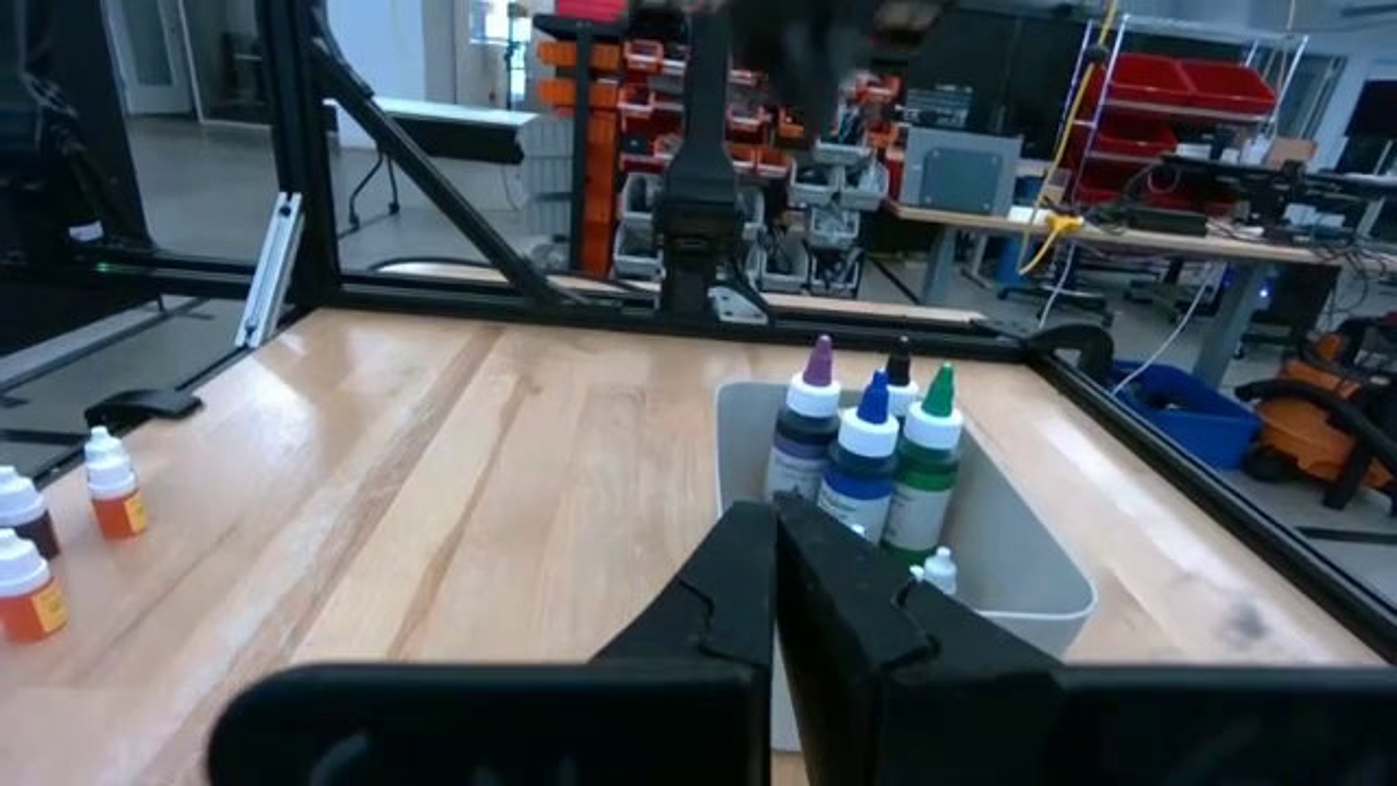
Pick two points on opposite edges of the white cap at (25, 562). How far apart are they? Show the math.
Physical size ~ 2.2 cm
Opposite edges: (25, 540), (25, 594)
Size in pixels = 594 - 540 = 54 px
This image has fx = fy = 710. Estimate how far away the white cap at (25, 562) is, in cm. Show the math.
Distance from the camera = focal length * physical size / size in pixels = 710 * 2.2 / 54 = 28.9 cm
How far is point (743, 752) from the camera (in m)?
0.037
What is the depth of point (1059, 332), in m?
0.726
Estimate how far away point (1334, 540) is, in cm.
210.2
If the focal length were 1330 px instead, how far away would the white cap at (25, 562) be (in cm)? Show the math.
Distance from the camera = focal length * physical size / size in pixels = 1330 * 2.2 / 54 = 54.2 cm
